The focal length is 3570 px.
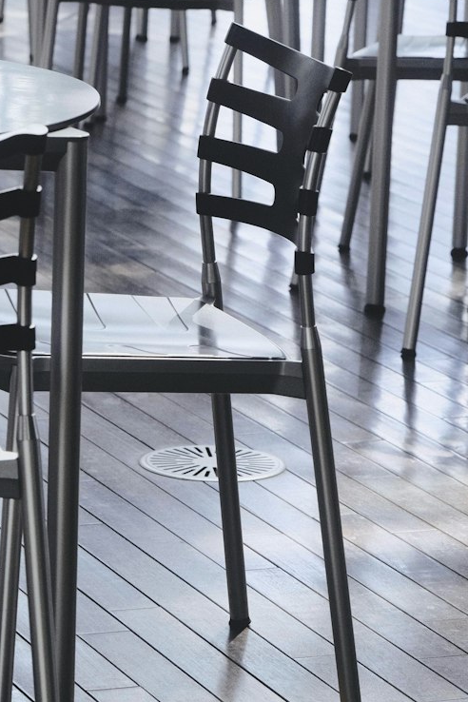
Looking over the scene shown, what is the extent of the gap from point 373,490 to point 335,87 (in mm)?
1902

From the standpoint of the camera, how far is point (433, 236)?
9.39 meters

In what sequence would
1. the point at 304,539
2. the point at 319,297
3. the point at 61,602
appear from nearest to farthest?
the point at 61,602 < the point at 304,539 < the point at 319,297

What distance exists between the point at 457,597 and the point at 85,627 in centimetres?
62

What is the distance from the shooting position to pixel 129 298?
5021 mm

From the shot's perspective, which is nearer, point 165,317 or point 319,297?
point 165,317

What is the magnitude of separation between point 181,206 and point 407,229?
615 mm

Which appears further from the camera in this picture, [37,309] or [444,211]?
[444,211]

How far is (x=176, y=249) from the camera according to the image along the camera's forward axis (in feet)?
28.5

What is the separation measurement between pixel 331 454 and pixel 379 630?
70cm

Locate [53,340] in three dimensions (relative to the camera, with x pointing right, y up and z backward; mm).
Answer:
(-209, 13, -4133)

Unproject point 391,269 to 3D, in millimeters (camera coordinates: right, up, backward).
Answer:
(380, 196, -8613)

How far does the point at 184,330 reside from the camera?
4.70m

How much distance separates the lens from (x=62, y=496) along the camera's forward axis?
423 centimetres

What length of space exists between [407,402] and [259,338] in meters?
2.27

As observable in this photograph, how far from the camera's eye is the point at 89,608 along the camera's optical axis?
519 centimetres

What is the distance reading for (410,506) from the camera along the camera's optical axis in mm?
5981

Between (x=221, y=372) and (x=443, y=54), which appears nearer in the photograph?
(x=221, y=372)

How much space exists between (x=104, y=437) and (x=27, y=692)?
177 cm

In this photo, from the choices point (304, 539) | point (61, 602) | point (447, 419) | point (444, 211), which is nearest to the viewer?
point (61, 602)

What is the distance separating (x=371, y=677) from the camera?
489 centimetres

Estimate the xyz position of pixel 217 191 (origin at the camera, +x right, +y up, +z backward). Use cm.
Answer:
(-5, 45, -1005)

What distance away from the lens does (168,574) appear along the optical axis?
5.43 meters
